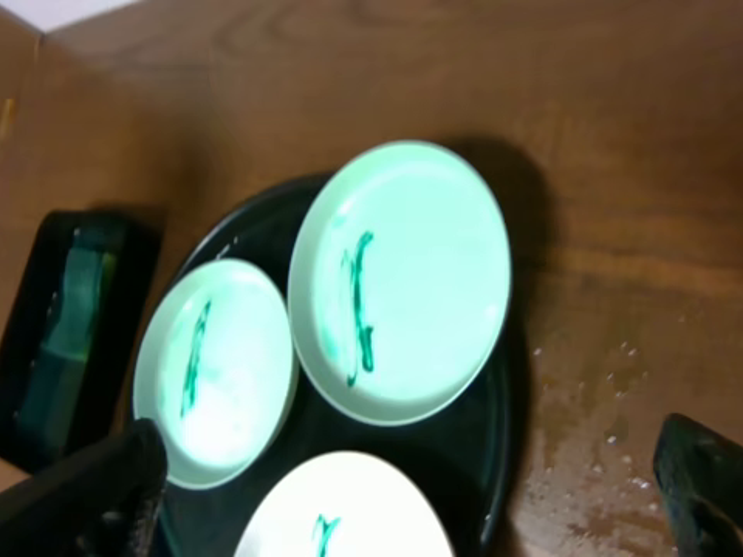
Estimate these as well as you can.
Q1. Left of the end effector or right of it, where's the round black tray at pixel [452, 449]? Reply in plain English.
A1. The round black tray lies to the gripper's right.

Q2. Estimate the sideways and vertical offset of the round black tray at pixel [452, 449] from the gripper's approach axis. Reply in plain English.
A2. The gripper should go 3.1 cm to the right and 15.7 cm down.

